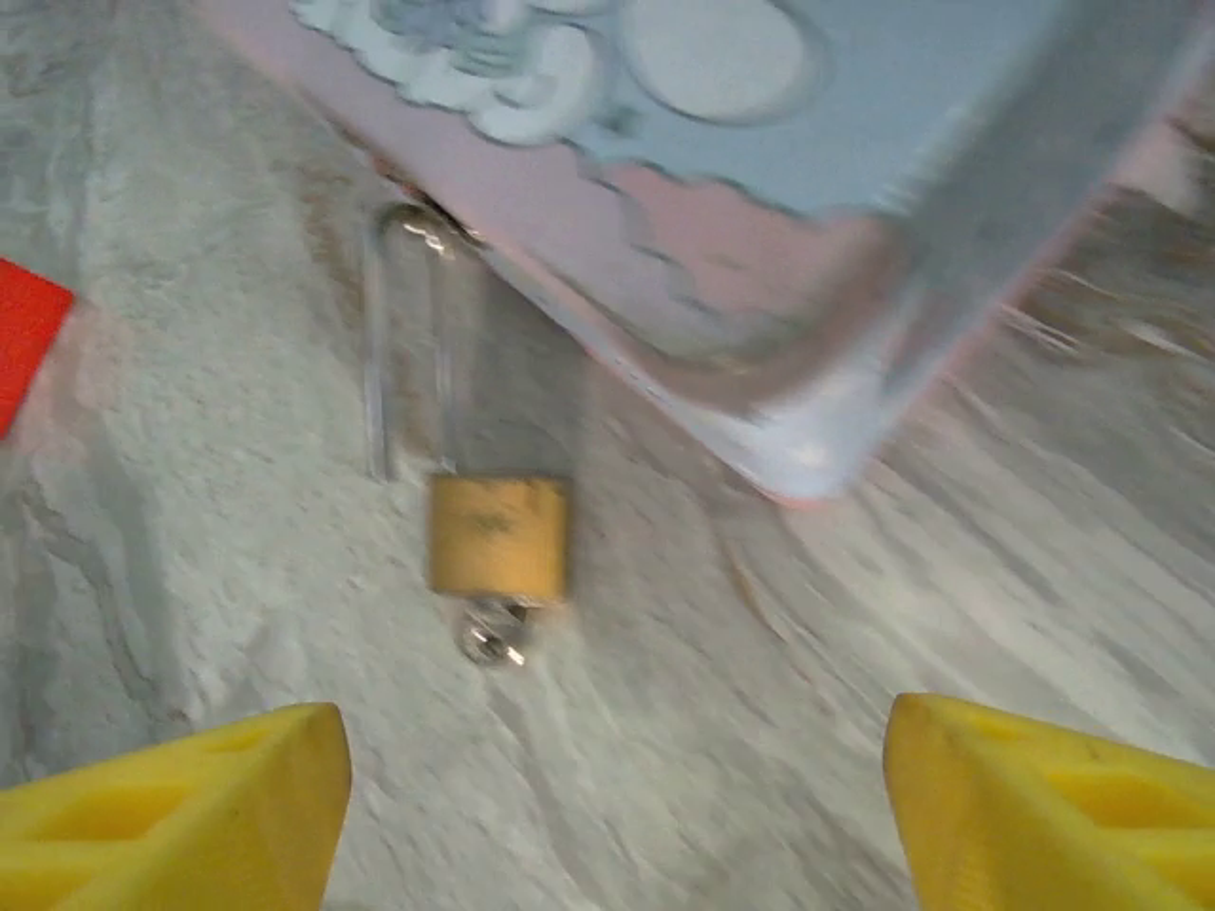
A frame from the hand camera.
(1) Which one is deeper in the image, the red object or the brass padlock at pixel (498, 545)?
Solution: the red object
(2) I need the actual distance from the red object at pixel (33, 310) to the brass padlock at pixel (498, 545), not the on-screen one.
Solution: 0.219 m
